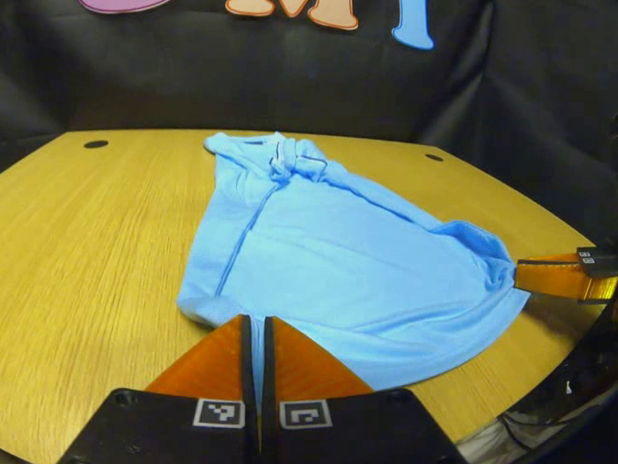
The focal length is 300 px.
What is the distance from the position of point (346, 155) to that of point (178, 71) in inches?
17.52

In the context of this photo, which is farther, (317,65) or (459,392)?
(317,65)

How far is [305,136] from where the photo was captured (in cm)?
69.5

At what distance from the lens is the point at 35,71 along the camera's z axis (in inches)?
13.85

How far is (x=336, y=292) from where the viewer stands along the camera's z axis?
24.4cm

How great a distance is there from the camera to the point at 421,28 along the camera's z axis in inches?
24.20

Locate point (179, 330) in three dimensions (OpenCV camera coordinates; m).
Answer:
(-0.086, 0.080, 0.179)

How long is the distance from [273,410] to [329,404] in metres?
0.018

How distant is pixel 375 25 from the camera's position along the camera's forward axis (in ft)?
1.925

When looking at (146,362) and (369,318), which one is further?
(369,318)

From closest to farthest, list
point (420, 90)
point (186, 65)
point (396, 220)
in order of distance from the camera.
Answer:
1. point (396, 220)
2. point (186, 65)
3. point (420, 90)

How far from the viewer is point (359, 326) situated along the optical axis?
214mm

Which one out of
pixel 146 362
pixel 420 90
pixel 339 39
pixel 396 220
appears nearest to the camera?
pixel 146 362

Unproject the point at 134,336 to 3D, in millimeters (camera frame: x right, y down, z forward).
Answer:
(-113, 85, 162)

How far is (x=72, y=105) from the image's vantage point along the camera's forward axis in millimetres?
466

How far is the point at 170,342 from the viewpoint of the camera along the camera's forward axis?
0.168 meters

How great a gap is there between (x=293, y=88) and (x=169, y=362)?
70.1cm

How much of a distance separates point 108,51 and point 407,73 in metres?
0.786

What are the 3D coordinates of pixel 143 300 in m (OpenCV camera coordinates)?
(-0.122, 0.063, 0.191)

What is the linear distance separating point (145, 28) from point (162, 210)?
1.753ft

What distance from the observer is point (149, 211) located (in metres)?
0.297

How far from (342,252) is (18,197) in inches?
16.75

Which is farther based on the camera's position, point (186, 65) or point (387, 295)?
point (186, 65)
